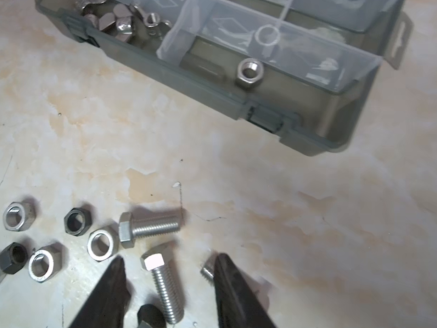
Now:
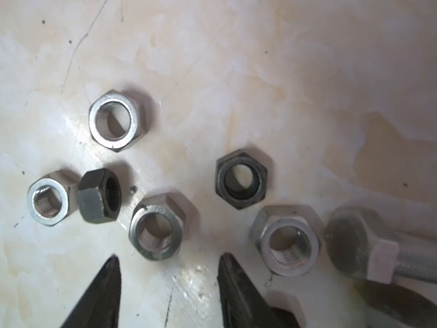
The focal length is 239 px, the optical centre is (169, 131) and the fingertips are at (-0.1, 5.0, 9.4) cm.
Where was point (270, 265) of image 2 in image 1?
[94, 258]
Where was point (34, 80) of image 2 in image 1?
out of view
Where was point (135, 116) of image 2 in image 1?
[24, 210]
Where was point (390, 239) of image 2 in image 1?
[124, 221]
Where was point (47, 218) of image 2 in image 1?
out of view
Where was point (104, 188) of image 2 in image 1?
[11, 250]
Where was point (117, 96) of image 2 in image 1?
[15, 203]
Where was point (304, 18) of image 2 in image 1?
[93, 141]
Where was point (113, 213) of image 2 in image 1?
[19, 263]
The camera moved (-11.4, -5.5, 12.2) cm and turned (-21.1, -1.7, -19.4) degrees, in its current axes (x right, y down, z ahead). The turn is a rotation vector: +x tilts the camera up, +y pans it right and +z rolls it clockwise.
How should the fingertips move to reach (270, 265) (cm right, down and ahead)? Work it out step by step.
Match in image 1: (94, 258)
Lens distortion: small
With the camera's turn undone = (94, 258) rotated by (21.1, 1.7, 19.4) degrees = (88, 134)
Shift in x = 88 - 270 = -182 px
Pixels from centre = 88 - 169 = -81 px
Depth = (focal length · move right - pixels from centre · move ahead) / shift = (239 · (-11.4) - (-81) · 12.2) / (-182) = (-2724.6 - (-988.2)) / (-182) = -1736.4 / (-182) = 9.5 cm
Right of the camera ≈ 4.0 cm
Down from the camera ≈ 5.0 cm
Offset = (right, down, depth) - fingertips = (4.0, 5.0, 9.5) - (-0.1, 5.0, 9.4) = (4.1, 0.0, 0.1) cm
Would closing now pinch that exact spot? maybe
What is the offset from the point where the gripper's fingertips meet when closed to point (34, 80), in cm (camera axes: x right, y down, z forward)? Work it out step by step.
Match in image 1: out of view, so can't triangulate
Depth by eye ≈ 12.5 cm
Right of the camera ≈ -7.1 cm
Down from the camera ≈ -2.5 cm
Offset = (right, down, depth) - fingertips = (-7.1, -2.5, 12.5) - (-0.1, 5.0, 9.4) = (-7.0, -7.5, 3.1) cm
Would closing now pinch that exact spot? no
